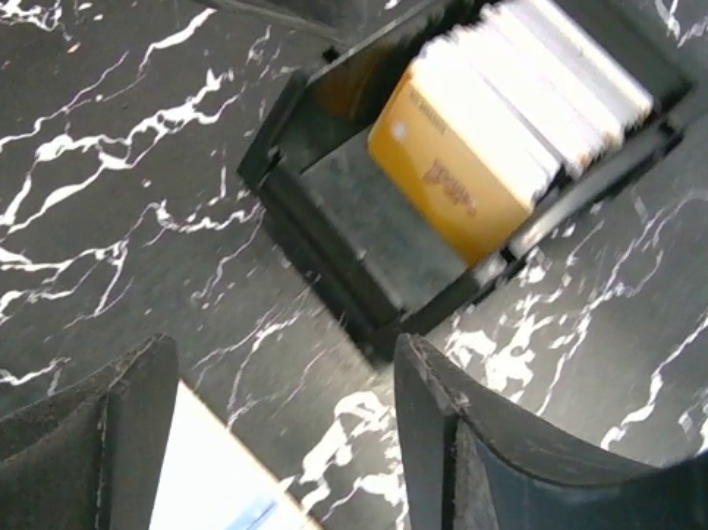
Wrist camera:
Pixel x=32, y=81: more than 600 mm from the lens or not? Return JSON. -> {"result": false}
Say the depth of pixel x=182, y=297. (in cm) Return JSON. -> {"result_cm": 32.1}
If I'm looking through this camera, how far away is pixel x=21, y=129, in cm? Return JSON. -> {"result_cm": 34.3}
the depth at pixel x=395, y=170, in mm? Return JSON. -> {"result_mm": 335}
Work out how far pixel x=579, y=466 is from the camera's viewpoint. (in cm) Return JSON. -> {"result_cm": 7.0}
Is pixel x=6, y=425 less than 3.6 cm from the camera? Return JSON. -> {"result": false}
